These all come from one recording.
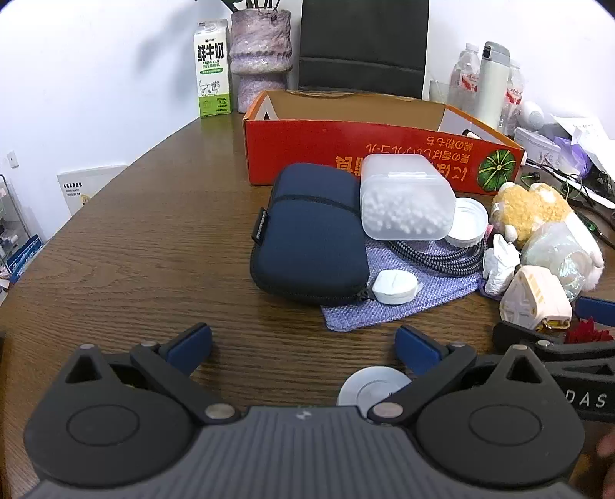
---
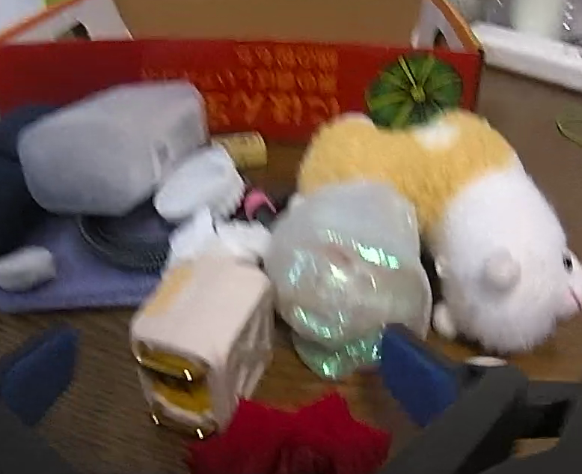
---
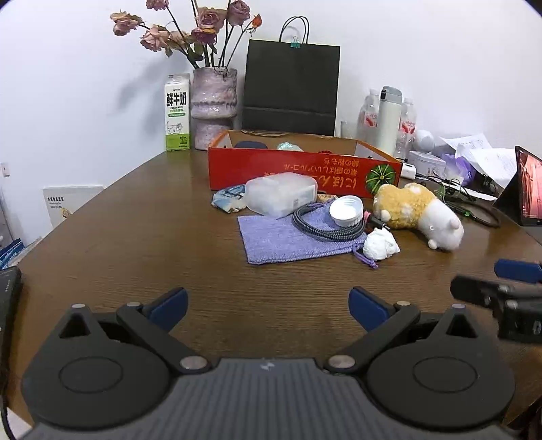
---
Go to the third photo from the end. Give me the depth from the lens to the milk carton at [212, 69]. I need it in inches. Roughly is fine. Maybe 20 in.
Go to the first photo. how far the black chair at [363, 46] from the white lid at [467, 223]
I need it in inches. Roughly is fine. 18 in or so.
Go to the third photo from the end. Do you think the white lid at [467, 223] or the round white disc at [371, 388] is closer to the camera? The closer one is the round white disc.
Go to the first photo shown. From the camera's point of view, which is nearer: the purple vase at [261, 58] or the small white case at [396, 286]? The small white case is the nearer one.
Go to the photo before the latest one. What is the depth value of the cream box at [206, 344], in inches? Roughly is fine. The depth is 6 in.
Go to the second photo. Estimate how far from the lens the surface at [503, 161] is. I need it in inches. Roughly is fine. It's about 9 in away.
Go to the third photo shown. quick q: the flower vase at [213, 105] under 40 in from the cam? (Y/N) Y
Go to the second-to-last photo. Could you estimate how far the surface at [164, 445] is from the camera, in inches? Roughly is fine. Roughly 7 in from the viewpoint.
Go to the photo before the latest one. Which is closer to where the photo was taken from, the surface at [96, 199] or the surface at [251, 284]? That's the surface at [251, 284].
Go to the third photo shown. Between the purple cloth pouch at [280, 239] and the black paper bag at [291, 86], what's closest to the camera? Should be the purple cloth pouch.
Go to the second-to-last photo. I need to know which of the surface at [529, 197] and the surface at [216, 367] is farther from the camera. It would be the surface at [529, 197].
